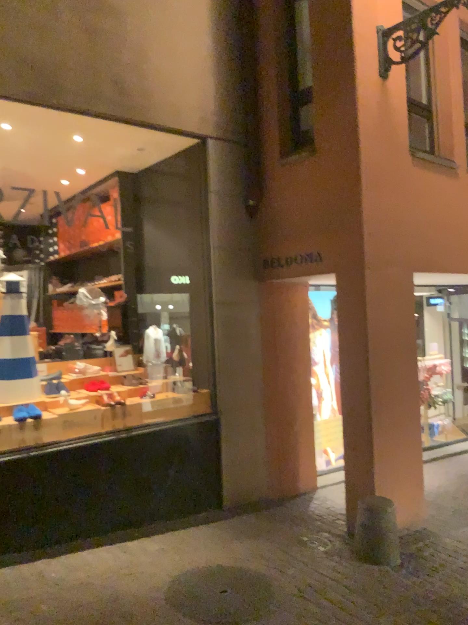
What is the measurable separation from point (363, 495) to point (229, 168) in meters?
3.10

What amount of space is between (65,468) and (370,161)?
3453mm

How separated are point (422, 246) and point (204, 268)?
190 centimetres

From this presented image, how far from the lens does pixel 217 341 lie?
15.8ft

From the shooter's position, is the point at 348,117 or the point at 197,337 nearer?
the point at 348,117

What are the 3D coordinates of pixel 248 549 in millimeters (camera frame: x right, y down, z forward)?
(113, 1753, 3783)

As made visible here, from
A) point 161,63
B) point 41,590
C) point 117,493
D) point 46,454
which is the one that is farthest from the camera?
point 161,63

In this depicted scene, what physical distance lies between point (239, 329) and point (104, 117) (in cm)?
215

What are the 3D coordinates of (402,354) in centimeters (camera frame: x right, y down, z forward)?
(140, 40, 434)

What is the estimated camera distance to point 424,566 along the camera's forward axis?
12.0ft

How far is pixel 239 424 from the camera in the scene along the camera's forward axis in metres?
4.87

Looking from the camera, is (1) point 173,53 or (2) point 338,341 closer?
(2) point 338,341

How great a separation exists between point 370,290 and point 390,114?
5.08ft

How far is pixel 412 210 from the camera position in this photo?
4516mm

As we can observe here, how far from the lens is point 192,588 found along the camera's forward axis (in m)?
3.22

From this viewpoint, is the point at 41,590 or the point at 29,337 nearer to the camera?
the point at 41,590

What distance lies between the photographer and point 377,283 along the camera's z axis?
4.33m

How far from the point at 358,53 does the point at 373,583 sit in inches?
154

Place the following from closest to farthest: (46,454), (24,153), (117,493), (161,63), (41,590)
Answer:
(41,590) → (46,454) → (117,493) → (161,63) → (24,153)

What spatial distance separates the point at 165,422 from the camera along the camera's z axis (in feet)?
14.6

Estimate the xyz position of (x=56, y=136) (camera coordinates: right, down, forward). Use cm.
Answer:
(-150, -143, 445)

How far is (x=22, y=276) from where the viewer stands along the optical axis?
169 inches

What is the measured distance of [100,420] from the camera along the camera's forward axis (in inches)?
162
